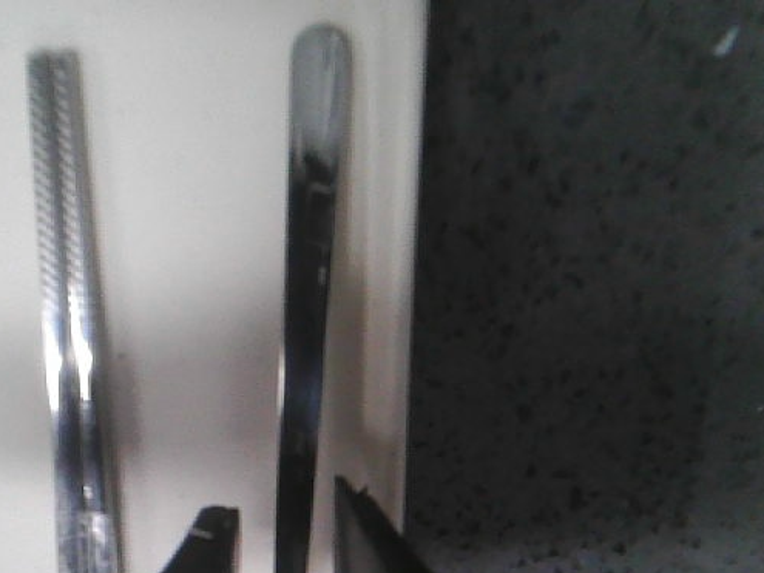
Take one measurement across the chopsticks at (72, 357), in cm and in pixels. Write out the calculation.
True span ≈ 1.1 cm
Endpoints: (43, 359), (105, 355)
Span in the image = √((105 - 43)² + (359 - 355)²) = 62 px
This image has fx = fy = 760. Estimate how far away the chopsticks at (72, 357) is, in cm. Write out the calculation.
Depth = focal length · true span / span in the image = 760 · 1.1 / 62 = 13.5 cm
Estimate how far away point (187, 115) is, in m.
0.123
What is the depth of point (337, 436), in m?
0.138
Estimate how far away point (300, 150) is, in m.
0.123
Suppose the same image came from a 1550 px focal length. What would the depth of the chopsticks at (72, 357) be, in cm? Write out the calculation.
Depth = focal length · true span / span in the image = 1550 · 1.1 / 62 = 27.5 cm
